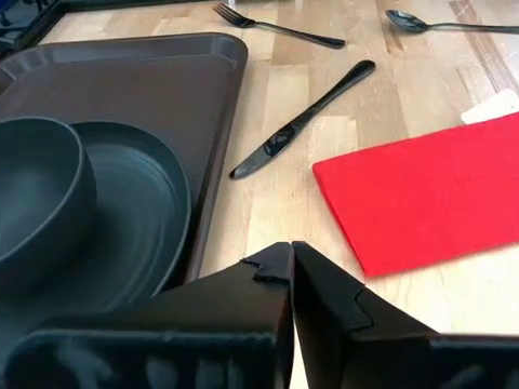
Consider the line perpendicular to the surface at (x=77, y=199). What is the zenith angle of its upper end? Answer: 80 degrees.
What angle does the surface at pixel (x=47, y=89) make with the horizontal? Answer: 1 degree.
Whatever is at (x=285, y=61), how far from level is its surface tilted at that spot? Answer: 0 degrees.
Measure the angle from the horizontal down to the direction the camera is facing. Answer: 51 degrees.
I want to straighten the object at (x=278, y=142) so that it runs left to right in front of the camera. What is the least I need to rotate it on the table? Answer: 48 degrees.
